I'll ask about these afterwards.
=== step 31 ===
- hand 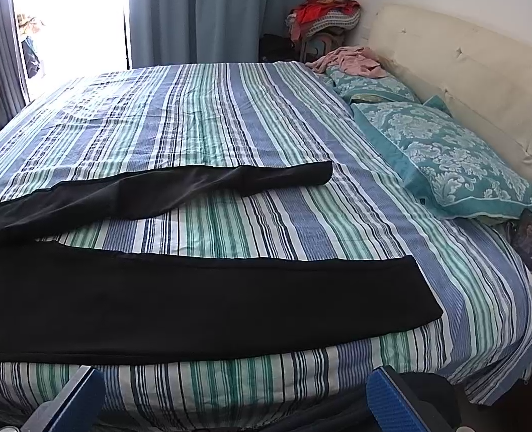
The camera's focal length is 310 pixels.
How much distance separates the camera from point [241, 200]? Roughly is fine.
61 centimetres

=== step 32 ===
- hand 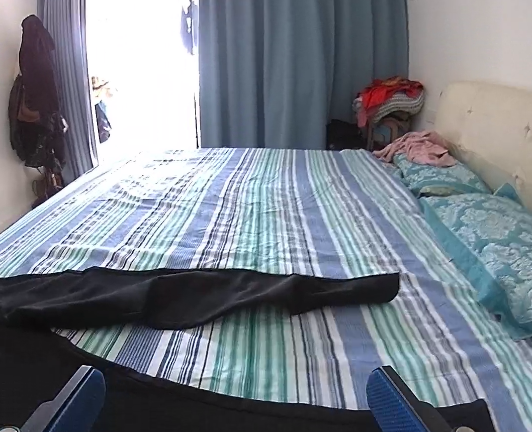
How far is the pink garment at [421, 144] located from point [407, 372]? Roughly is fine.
129 centimetres

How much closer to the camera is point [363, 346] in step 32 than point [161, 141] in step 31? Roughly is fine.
38 centimetres

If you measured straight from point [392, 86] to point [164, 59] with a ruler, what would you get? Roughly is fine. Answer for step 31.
188 centimetres

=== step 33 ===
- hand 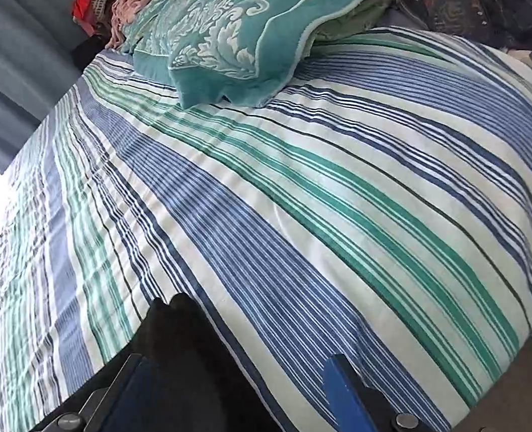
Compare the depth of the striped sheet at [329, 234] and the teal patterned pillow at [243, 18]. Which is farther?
The teal patterned pillow

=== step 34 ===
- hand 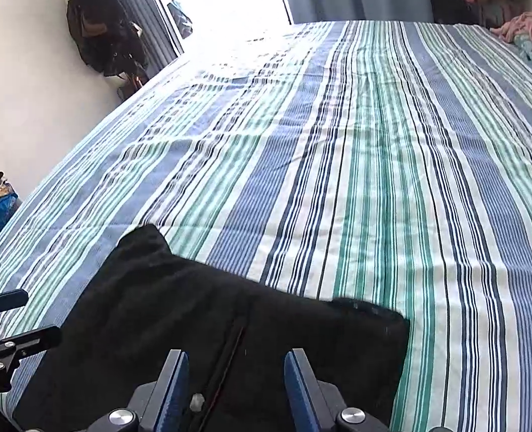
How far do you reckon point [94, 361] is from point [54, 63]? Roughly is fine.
245 centimetres

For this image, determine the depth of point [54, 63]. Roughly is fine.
173 centimetres

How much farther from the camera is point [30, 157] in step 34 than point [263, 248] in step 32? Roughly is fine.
94 centimetres

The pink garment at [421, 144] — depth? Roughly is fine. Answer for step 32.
137 centimetres

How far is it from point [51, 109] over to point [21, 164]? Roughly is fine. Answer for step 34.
49 centimetres

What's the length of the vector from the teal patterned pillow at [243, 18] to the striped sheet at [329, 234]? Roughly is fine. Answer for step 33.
24 centimetres

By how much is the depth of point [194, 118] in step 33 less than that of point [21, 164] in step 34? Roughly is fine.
119 centimetres

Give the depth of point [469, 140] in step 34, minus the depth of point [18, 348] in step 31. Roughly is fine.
16 centimetres

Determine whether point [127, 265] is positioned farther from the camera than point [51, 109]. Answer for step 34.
No

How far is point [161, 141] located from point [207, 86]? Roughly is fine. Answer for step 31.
60 centimetres

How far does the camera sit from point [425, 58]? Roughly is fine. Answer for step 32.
193 centimetres

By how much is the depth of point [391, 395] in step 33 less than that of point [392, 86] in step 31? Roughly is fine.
109 centimetres

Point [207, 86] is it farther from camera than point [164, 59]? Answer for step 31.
No

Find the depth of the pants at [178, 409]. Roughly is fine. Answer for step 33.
15 centimetres

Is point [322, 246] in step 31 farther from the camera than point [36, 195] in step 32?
No

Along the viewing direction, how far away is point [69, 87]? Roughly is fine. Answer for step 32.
222 centimetres

